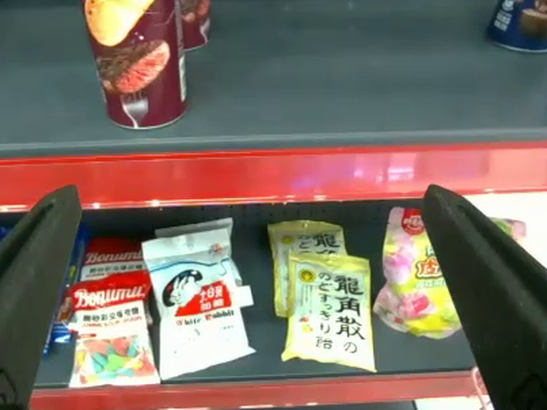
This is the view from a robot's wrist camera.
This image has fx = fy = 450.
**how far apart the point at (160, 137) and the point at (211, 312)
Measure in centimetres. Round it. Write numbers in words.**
forty centimetres

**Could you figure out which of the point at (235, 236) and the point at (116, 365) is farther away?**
the point at (235, 236)

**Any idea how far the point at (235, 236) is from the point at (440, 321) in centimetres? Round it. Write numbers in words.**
thirty-six centimetres

